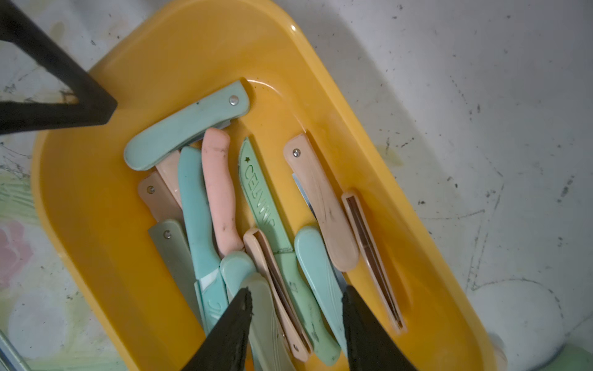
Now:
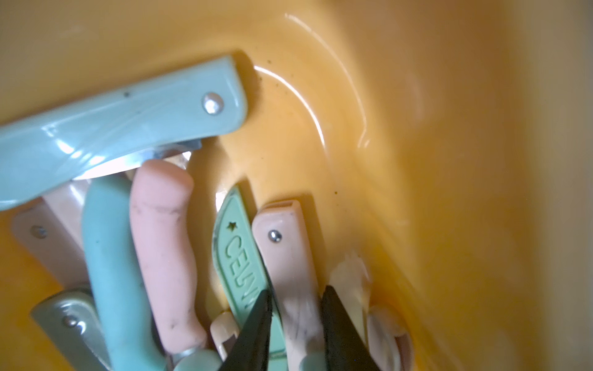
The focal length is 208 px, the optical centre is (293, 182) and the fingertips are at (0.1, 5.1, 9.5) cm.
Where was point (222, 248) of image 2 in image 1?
[243, 173]
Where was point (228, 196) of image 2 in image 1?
[244, 141]
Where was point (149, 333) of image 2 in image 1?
[211, 237]
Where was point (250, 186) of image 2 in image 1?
[257, 140]
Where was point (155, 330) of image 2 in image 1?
[214, 234]
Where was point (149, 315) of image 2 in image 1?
[210, 224]
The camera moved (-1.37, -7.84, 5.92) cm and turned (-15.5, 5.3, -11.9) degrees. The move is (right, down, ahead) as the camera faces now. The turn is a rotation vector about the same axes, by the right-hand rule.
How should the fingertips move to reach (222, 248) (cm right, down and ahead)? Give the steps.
In image 1: (243, 173)
Lens distortion: small
Corrected for the turn = (243, 173) rotated by (15.5, -5.3, 11.9) degrees = (228, 100)
Disparity in y = 100 - 248 = -148 px
Pixels from centre = 100 - 182 = -82 px
Depth = (focal length * move down - pixels from centre * move ahead) / disparity = (208 * (-7.84) - (-82) * 5.92) / (-148) = (-1630.72 - (-485.44)) / (-148) = -1145.28 / (-148) = 7.7 cm
Right of the camera = (x - centre x) * depth / focal length = (222 - 293) * 7.7 / 208 = -2.6 cm
Down from the camera = (y - centre y) * depth / focal length = (248 - 182) * 7.7 / 208 = 2.4 cm
From the fingertips = (right, down, depth) - fingertips = (-2.6, 2.4, 7.7) - (0.1, 5.1, 9.5) = (-2.7, -2.7, -1.8) cm
Is that point where the fingertips would close? no
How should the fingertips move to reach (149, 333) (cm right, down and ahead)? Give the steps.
In image 1: (211, 237)
Lens distortion: small
Corrected for the turn = (211, 237) rotated by (15.5, -5.3, 11.9) degrees = (186, 161)
Disparity in y = 161 - 333 = -172 px
Pixels from centre = 161 - 182 = -21 px
Depth = (focal length * move down - pixels from centre * move ahead) / disparity = (208 * (-7.84) - (-21) * 5.92) / (-172) = (-1630.72 - (-124.32)) / (-172) = -1506.4 / (-172) = 8.8 cm
Right of the camera: about -6.1 cm
Down from the camera: about 5.9 cm
From the fingertips = (right, down, depth) - fingertips = (-6.1, 5.9, 8.8) - (0.1, 5.1, 9.5) = (-6.2, 0.8, -0.7) cm
Is that point where the fingertips would close? no
